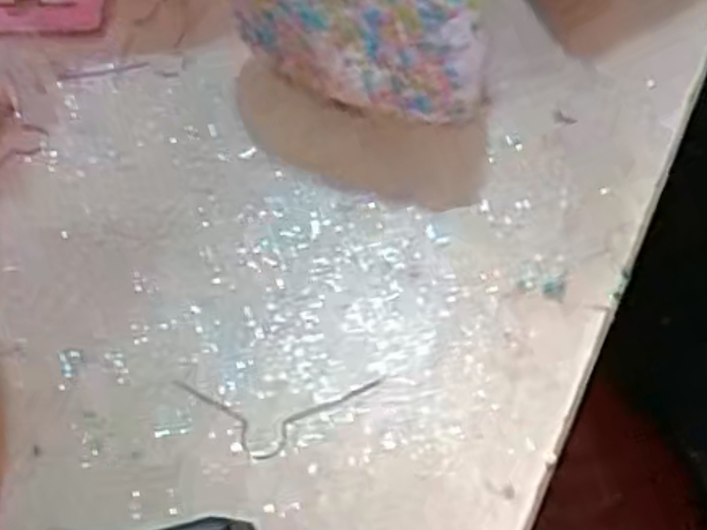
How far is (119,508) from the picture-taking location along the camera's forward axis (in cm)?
20.7

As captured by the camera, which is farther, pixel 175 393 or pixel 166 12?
pixel 166 12

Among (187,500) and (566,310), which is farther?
(566,310)

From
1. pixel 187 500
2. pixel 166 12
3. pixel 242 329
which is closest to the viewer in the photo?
pixel 187 500

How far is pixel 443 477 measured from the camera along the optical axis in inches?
8.33

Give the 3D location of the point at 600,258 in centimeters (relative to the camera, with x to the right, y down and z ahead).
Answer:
(5.9, -0.2, 23.9)

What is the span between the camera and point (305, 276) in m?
0.238

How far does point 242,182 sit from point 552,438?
100 mm

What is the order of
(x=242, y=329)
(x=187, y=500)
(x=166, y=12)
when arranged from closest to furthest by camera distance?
(x=187, y=500) < (x=242, y=329) < (x=166, y=12)

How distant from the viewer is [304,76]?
26.2cm

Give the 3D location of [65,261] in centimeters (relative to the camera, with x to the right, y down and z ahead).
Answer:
(-7.0, -0.1, 24.1)

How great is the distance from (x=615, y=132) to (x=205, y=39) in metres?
0.117

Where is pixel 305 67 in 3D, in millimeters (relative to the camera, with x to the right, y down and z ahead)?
(-12, -52, 257)

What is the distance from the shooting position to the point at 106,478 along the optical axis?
0.692 feet

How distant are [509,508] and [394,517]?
0.078ft

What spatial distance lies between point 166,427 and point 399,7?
0.354 ft

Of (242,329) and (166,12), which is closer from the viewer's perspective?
(242,329)

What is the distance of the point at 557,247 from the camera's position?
0.242m

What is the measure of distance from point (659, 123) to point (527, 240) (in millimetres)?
54

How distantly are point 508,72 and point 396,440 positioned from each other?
0.364 ft

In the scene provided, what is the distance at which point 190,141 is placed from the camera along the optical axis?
0.849 ft

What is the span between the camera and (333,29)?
0.790 feet

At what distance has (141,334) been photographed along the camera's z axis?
0.230 metres
